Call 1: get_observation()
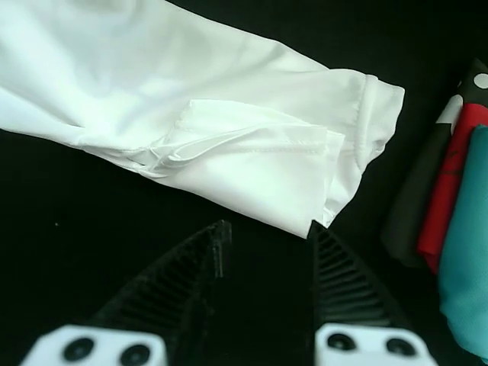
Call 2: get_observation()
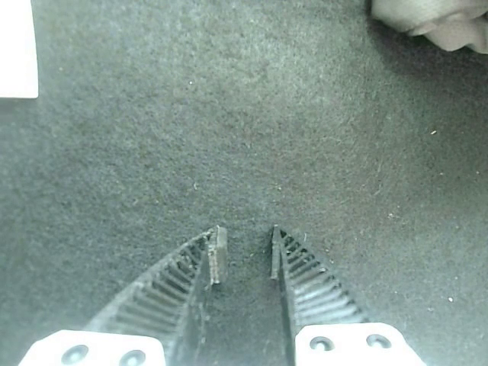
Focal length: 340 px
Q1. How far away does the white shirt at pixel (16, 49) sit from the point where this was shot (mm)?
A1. 116 mm, roughly.

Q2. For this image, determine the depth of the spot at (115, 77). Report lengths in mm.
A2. Roughly 120 mm.

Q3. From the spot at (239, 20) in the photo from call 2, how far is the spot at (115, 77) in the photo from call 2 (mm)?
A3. ~49 mm

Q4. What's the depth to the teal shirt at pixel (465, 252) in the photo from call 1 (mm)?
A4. Roughly 209 mm from the viewpoint.

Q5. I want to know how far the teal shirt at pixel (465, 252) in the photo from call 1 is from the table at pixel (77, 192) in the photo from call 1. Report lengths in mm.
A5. I get 265 mm.

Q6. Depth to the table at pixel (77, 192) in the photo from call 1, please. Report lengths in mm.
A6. Depth: 255 mm.

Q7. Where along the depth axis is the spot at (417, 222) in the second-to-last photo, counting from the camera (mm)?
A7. Looks like 252 mm.

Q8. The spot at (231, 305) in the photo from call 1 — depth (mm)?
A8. Maybe 279 mm.

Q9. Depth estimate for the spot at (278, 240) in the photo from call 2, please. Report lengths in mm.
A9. Approximately 123 mm.

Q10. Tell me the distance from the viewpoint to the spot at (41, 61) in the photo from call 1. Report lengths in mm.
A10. Its depth is about 223 mm.

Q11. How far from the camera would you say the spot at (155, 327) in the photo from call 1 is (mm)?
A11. About 82 mm.

